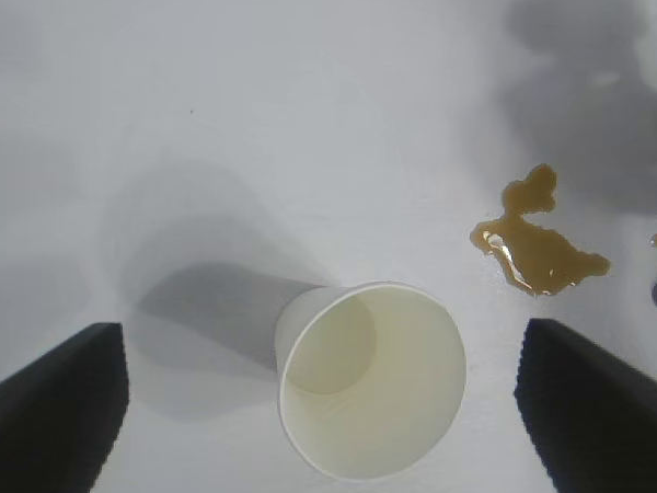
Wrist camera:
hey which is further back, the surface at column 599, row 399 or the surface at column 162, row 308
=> surface at column 162, row 308
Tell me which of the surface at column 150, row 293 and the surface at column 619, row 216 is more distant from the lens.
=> surface at column 619, row 216
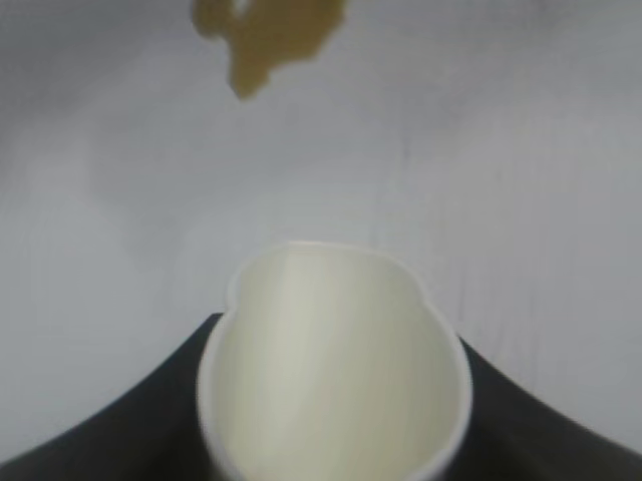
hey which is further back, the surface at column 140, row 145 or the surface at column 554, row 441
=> surface at column 140, row 145
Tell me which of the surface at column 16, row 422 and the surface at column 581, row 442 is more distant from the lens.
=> surface at column 16, row 422
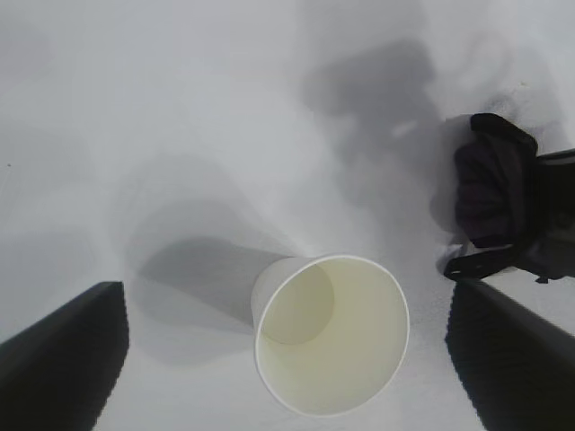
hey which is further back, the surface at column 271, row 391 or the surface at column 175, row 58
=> surface at column 175, row 58
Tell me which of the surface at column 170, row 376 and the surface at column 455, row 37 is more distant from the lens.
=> surface at column 455, row 37
